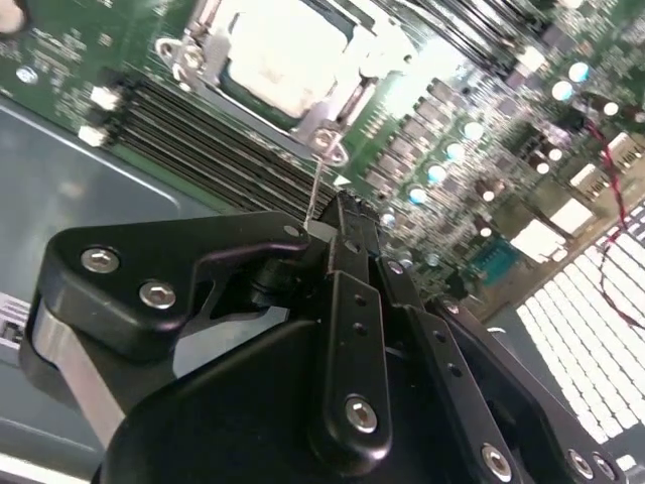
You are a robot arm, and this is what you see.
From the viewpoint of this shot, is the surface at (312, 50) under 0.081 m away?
no
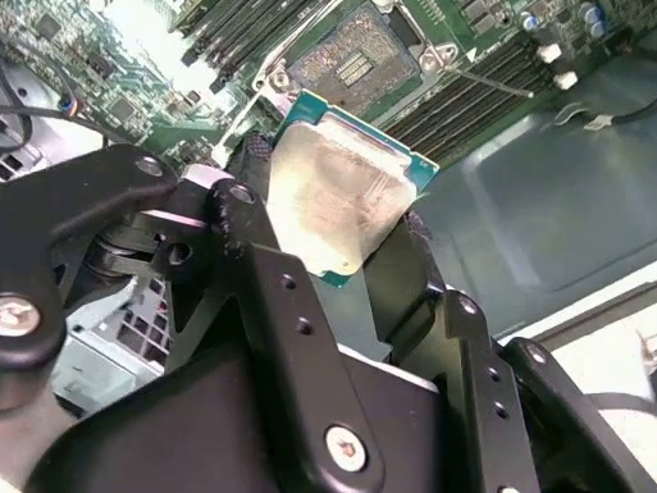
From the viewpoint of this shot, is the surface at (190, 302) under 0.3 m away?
yes
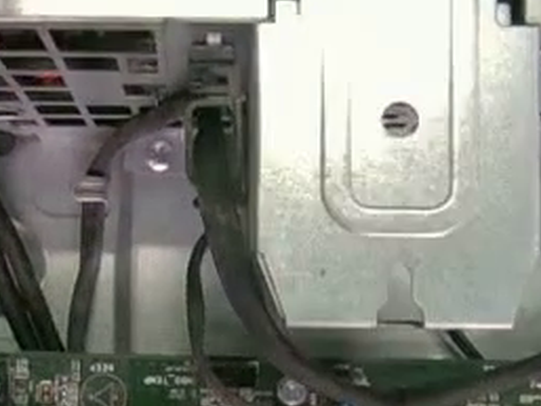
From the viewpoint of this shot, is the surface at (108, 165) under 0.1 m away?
no
